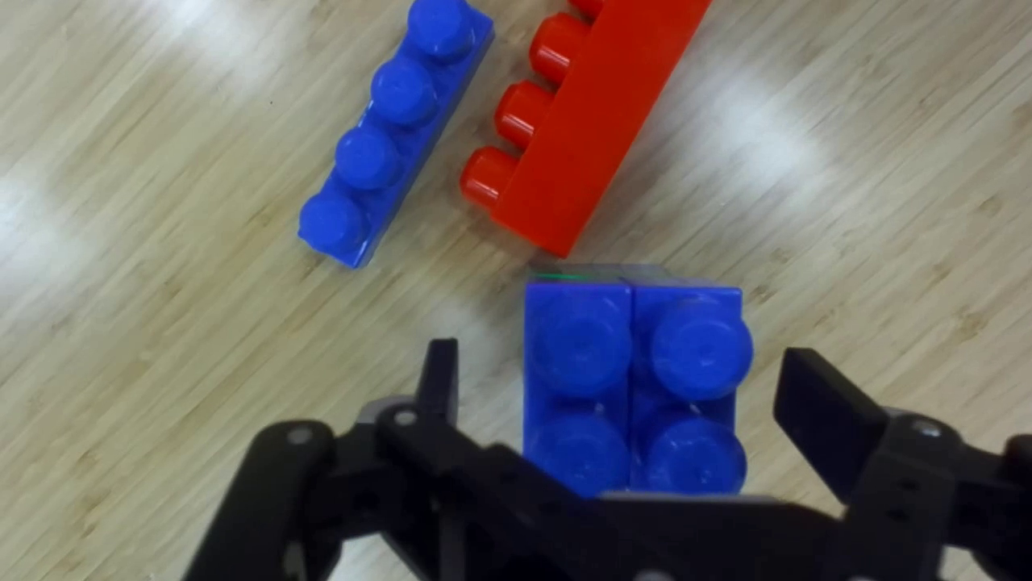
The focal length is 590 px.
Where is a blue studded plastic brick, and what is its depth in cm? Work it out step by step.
Pixel: (421, 81)
Endpoints: (365, 112), (432, 148)
Size in pixels = √((432 - 365)² + (148 - 112)²) = 76 px
True size ≈ 3.3 cm
Depth = focal length · true size / size in pixels = 590 · 3.3 / 76 = 25.6 cm
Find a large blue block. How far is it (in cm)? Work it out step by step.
Pixel: (679, 449)
Endpoints: (524, 380), (740, 382)
Size in pixels = √((740 - 524)² + (382 - 380)²) = 216 px
True size ≈ 5.9 cm
Depth = focal length · true size / size in pixels = 590 · 5.9 / 216 = 16.1 cm
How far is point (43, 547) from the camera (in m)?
0.310
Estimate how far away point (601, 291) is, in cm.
16.9
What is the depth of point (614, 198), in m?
0.285
